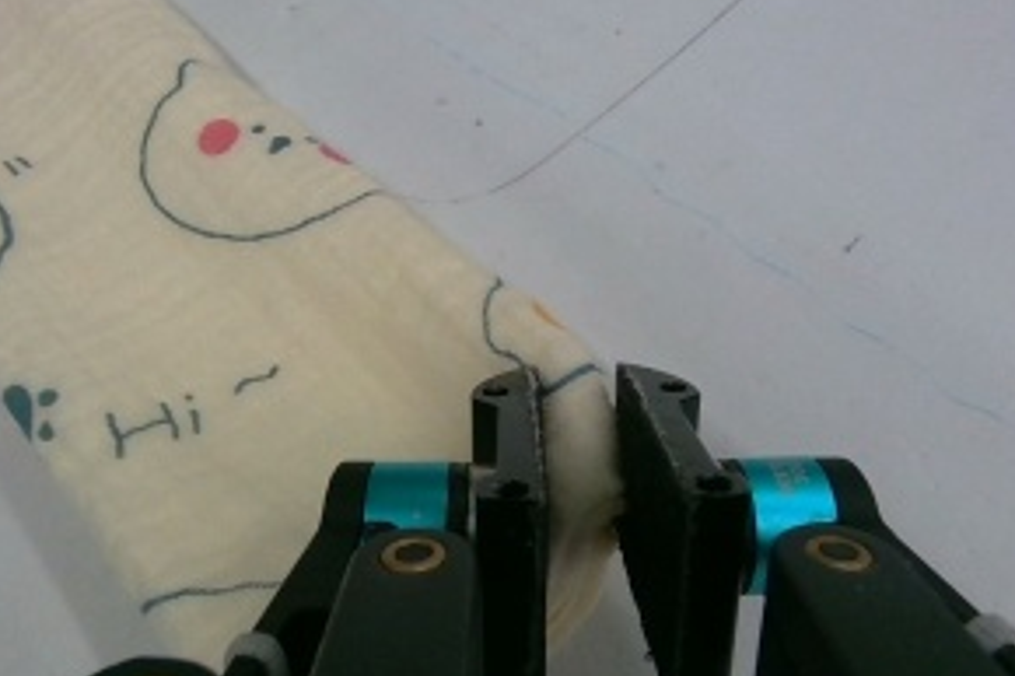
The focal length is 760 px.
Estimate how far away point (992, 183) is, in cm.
13.4
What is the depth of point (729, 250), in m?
0.137
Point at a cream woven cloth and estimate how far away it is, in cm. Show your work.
Pixel: (236, 330)
Edges: (14, 420), (355, 169)
Size in the image = √((355 - 14)² + (420 - 169)²) = 423 px
Actual size ≈ 6.1 cm
Depth = focal length × actual size / size in the image = 760 × 6.1 / 423 = 11.0 cm
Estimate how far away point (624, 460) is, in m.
0.095
